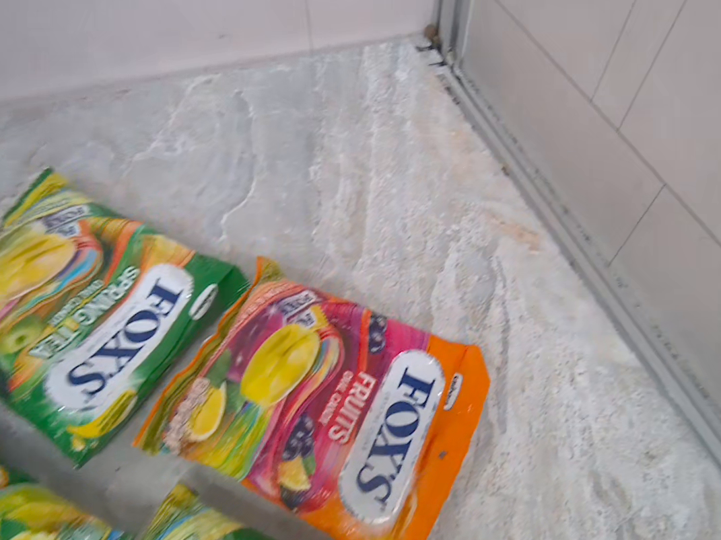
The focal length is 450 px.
1. I need to know: is point (217,60) over 20 cm from the camera?
yes
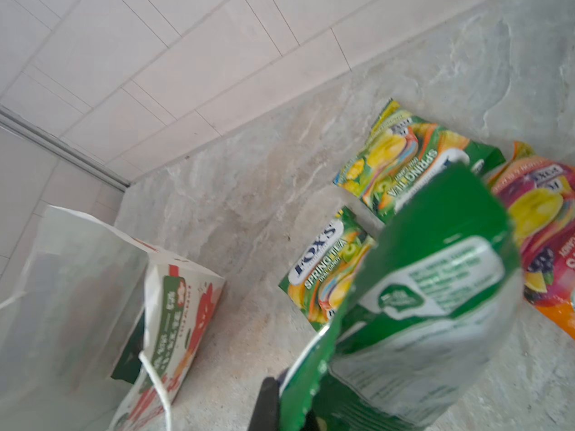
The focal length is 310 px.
2. I need to know: is point (54,147) over 60 cm from the camera?
yes
